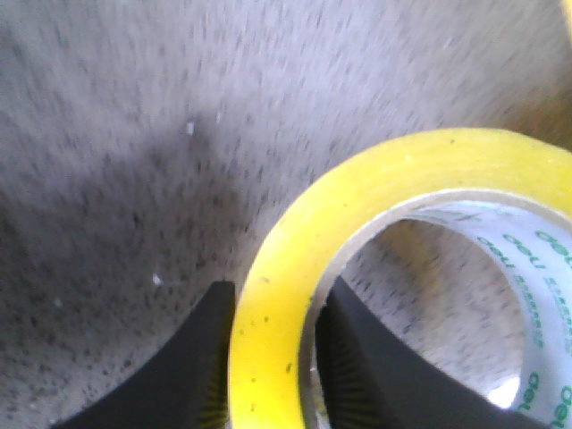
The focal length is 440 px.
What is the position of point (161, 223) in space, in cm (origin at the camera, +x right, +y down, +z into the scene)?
(-5.1, 1.2, 18.0)

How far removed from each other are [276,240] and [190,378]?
3.1cm

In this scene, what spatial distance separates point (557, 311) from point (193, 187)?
0.440 ft

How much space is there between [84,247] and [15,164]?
0.142ft

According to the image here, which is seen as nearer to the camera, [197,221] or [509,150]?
[509,150]

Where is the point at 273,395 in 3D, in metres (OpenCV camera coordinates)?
(-0.002, 0.038, 0.083)

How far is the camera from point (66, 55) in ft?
0.612

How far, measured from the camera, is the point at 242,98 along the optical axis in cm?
19.5

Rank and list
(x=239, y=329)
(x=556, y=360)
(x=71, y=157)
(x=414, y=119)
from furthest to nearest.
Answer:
(x=414, y=119) > (x=71, y=157) > (x=556, y=360) > (x=239, y=329)

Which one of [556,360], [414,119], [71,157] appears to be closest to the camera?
[556,360]

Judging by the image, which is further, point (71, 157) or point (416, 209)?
point (71, 157)

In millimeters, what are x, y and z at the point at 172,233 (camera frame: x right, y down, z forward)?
(-47, 16, 180)

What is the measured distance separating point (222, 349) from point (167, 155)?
119mm

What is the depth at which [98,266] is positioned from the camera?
173mm

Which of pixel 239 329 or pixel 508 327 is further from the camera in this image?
pixel 508 327

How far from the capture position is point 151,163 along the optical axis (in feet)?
0.604

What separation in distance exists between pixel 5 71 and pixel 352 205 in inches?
6.62

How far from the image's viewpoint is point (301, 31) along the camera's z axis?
20.1cm

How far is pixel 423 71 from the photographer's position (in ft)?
0.675

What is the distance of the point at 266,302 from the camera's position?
86 millimetres

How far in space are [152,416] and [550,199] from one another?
3.28 inches

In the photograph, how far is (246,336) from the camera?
0.281 feet

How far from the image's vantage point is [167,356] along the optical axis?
76mm
